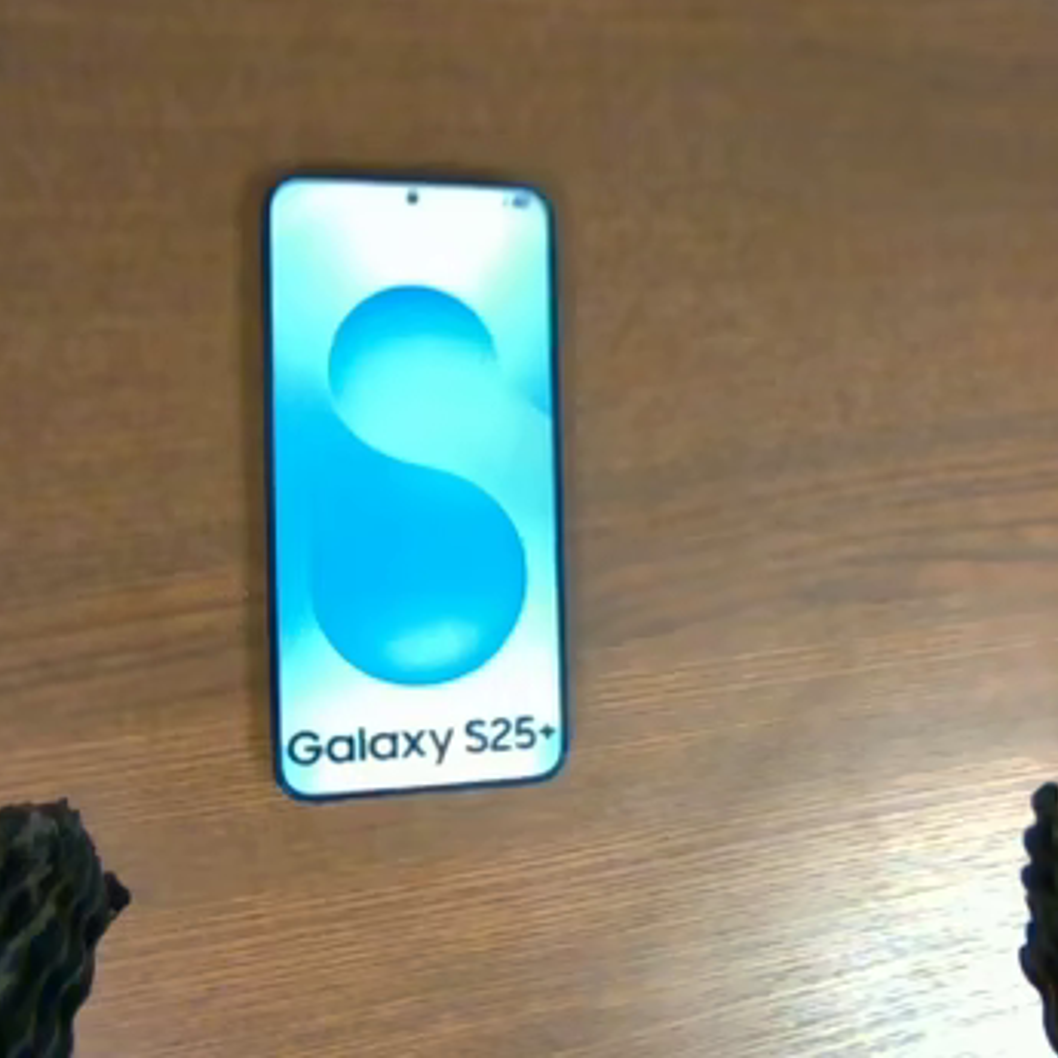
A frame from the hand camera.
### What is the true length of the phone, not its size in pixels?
15.7 centimeters

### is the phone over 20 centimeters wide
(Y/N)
N

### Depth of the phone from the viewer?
25.9 centimeters

